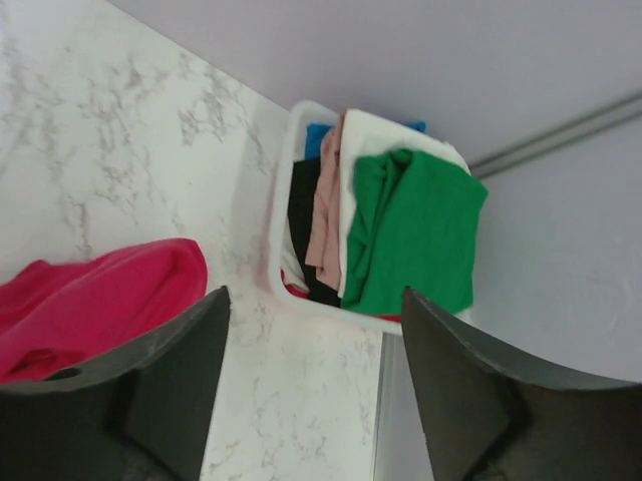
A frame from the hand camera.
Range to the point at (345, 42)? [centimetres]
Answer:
Around 48.0 cm.
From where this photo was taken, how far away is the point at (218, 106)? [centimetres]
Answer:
It's 53.2 cm away.
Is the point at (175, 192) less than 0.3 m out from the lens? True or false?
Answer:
False.
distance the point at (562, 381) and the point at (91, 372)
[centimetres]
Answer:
Around 8.2 cm, point to point.
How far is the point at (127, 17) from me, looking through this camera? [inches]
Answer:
19.1 in from the camera.
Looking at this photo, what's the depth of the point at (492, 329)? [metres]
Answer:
0.549 m from the camera.
